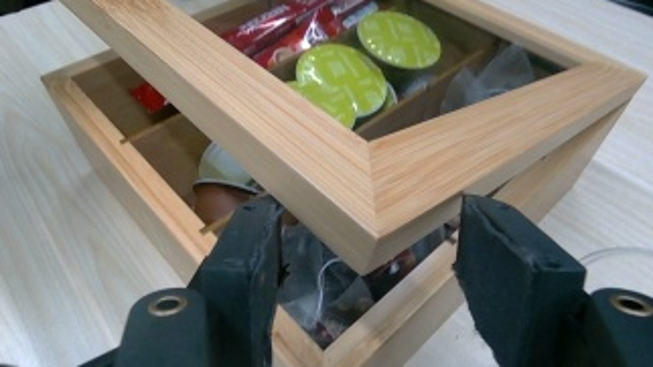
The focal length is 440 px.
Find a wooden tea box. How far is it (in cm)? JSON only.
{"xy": [370, 183], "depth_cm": 9.2}
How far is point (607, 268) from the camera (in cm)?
15.4
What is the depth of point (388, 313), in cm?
15.5
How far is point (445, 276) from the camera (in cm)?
16.5
